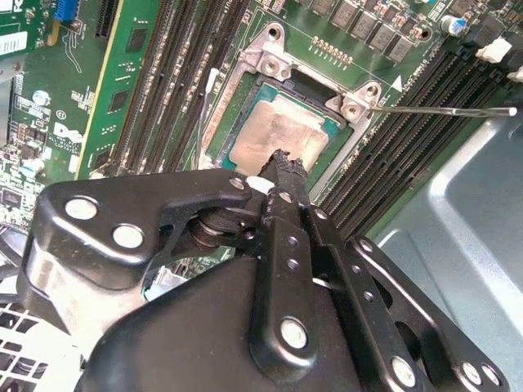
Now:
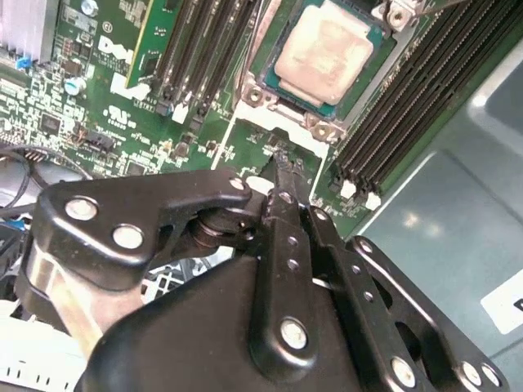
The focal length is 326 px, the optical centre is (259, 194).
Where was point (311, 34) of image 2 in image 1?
[265, 126]
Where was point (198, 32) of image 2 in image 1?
[152, 120]
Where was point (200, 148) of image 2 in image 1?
hidden
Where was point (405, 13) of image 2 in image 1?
[359, 107]
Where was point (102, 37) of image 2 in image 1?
[57, 124]
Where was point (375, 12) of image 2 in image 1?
[329, 104]
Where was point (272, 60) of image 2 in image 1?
[228, 147]
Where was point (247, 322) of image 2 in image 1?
on the gripper
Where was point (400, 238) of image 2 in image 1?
hidden
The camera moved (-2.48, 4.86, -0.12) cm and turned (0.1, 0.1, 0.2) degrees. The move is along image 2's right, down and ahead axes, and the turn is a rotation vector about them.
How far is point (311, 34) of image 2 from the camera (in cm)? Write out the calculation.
Match in image 1: (265, 126)
Lens distortion: small
With the camera's turn undone = (265, 126) rotated by (-0.1, -0.1, -0.2) degrees = (264, 127)
Shift in y = 127 − 34 = 93 px
Pixels from centre = 127 − 194 = -67 px
Depth = (focal length × move down − pixels from centre × move ahead) / shift = (326 × 4.86 − (-67) × (-0.12)) / 93 = (1584.36 − 8.04) / 93 = 1576.32 / 93 = 16.9 cm
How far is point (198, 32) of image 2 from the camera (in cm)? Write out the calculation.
Match in image 1: (152, 120)
Lens distortion: small
With the camera's turn undone = (152, 120) rotated by (-0.1, -0.1, -0.2) degrees = (151, 121)
Shift in y = 121 − 32 = 89 px
Pixels from centre = 121 − 194 = -73 px
Depth = (focal length × move down − pixels from centre × move ahead) / shift = (326 × 4.86 − (-73) × (-0.12)) / 89 = (1584.36 − 8.76) / 89 = 1575.6 / 89 = 17.7 cm
